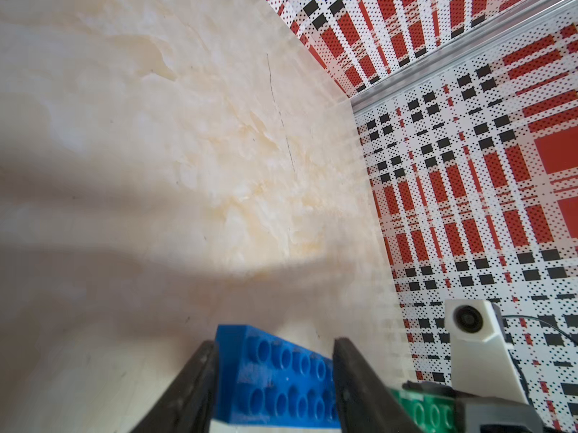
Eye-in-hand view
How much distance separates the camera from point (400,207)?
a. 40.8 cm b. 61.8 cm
b
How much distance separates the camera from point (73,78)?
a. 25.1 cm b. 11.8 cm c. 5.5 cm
b
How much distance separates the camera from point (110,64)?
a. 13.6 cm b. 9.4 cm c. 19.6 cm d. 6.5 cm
a
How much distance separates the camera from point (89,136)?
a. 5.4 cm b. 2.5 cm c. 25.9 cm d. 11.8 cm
d
